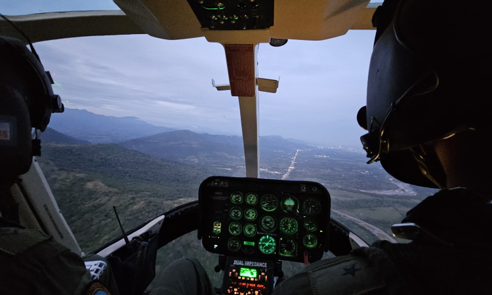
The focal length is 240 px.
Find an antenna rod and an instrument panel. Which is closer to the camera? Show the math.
Antenna rod: at (122, 229), depth ≈ 83.4 cm
Instrument panel: at (264, 218), depth ≈ 100.9 cm
Compare the depths: 83.4 < 100.9
Answer: antenna rod
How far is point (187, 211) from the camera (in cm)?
113.6
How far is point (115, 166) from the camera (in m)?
1.289
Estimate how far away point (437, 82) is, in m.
0.356
